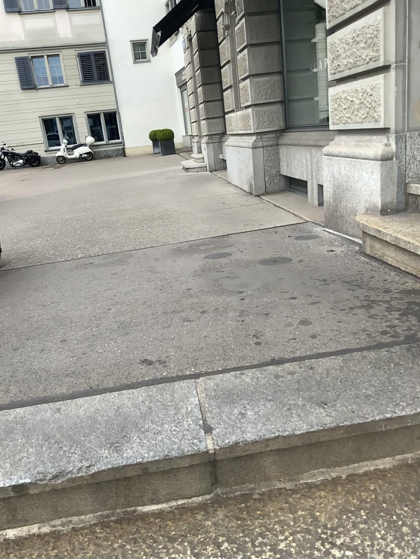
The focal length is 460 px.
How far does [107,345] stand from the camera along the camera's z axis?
1.80 metres

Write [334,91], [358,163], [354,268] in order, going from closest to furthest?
[354,268] → [358,163] → [334,91]

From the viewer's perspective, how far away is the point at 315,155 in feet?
13.7

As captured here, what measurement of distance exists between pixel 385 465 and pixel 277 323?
2.28ft

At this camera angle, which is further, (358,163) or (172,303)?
(358,163)

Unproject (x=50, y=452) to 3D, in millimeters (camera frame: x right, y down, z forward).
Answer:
(-403, 454, 1179)

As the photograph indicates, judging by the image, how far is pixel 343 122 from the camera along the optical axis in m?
2.99

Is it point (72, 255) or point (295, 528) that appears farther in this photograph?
point (72, 255)

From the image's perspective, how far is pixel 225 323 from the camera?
6.20 feet

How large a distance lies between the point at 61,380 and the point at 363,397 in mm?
955

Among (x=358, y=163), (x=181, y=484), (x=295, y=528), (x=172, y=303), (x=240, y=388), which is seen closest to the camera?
(x=295, y=528)

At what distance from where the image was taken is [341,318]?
1.78 meters

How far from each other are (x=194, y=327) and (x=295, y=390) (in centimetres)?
65

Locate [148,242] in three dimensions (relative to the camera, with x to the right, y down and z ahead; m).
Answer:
(-0.50, -0.26, 3.88)

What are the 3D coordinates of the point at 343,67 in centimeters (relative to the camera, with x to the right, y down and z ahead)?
(84, -129, 292)

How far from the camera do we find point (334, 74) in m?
3.08

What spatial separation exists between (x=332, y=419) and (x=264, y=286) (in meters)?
1.16

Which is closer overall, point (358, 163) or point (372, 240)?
point (372, 240)

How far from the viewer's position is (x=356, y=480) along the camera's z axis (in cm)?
120

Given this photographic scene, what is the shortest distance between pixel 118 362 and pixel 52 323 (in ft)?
2.12

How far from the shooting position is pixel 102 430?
1.24 m

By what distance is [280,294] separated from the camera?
2148 millimetres

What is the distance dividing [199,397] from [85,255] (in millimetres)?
2594
